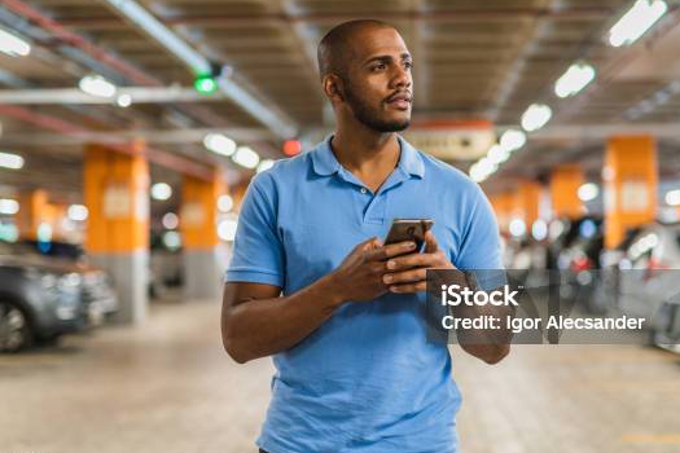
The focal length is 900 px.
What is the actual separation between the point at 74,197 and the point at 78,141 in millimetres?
29609

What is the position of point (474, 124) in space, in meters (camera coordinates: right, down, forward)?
(2.13, -1.60, 14.09)

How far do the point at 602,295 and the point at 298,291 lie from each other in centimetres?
99

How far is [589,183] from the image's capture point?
138ft

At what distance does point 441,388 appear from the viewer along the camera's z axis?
5.80 ft

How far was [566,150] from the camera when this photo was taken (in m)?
25.7

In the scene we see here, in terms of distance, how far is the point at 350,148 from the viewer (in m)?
1.88

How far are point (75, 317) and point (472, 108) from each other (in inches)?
307

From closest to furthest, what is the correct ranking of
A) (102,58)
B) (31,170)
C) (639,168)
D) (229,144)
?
(102,58) → (229,144) → (639,168) → (31,170)

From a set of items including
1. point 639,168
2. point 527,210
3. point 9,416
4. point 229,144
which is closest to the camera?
point 9,416

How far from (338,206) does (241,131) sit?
14.7 m

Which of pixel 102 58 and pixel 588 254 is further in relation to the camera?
pixel 588 254

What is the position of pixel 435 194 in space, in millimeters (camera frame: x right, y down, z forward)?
(194, -64, 1809)

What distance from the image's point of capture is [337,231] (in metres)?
1.74

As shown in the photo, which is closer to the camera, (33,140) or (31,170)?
(33,140)

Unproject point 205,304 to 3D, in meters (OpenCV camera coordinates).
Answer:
(-3.29, 1.91, 21.95)

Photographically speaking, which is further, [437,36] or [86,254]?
[86,254]

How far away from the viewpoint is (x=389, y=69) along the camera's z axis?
1766 mm

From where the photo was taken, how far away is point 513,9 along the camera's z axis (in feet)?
28.9

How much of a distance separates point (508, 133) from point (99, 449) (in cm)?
1025

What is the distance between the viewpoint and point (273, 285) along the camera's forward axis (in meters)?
1.77

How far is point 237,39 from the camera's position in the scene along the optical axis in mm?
10159

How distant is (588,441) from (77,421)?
394 centimetres
